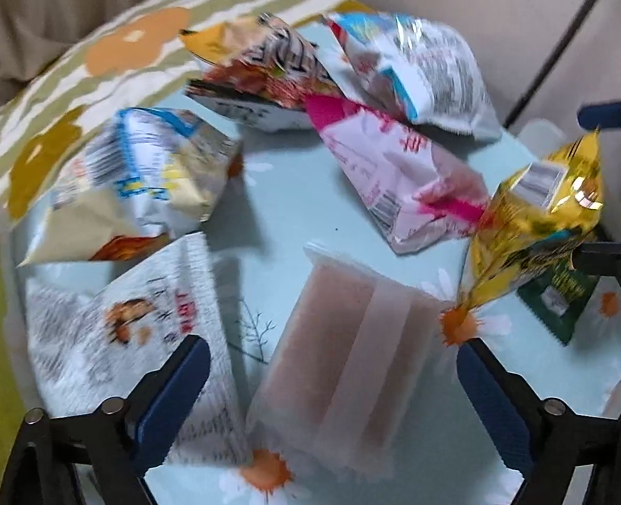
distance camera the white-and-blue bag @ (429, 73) 16.6 cm
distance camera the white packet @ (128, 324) 13.0 cm
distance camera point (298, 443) 14.5 cm
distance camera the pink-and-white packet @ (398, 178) 15.6 cm
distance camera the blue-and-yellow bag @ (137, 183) 14.2 cm
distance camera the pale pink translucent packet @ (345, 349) 15.1 cm
